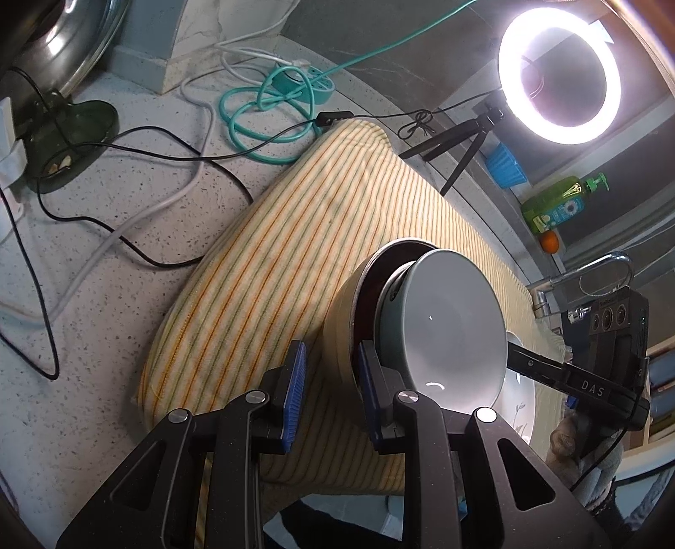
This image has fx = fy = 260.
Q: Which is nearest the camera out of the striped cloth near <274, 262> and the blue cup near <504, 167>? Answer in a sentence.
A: The striped cloth sits closer.
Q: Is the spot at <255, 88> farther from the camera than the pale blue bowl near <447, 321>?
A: yes
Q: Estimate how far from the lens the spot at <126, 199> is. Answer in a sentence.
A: It's about 16.8 cm away.
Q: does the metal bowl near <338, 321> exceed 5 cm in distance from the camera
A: yes
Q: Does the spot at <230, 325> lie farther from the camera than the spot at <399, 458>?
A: no
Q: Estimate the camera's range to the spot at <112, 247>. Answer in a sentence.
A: I'd estimate 15.1 cm.
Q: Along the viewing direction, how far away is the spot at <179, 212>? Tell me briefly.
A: Looks like 19.4 cm.
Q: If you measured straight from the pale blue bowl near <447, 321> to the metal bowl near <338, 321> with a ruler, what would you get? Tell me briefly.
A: Somewhere around 6.6 cm.
